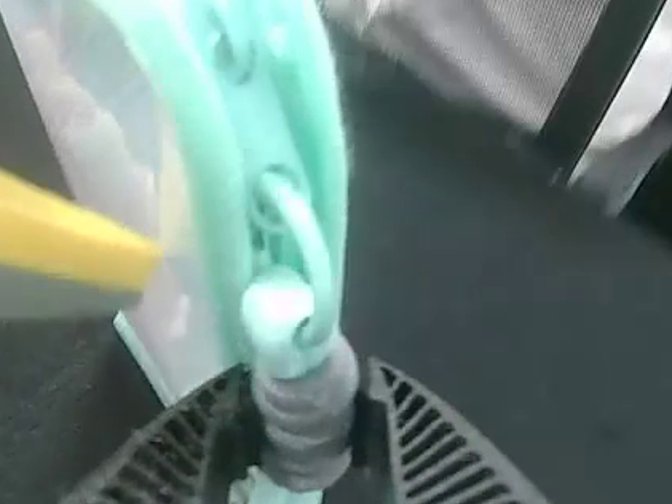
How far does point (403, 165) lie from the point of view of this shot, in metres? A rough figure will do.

Around 0.43m.

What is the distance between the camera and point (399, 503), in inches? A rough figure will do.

Around 4in.

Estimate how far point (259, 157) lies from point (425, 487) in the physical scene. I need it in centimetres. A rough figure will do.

Around 5cm.

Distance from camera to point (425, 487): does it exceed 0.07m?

Yes.

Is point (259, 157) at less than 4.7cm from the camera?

No.

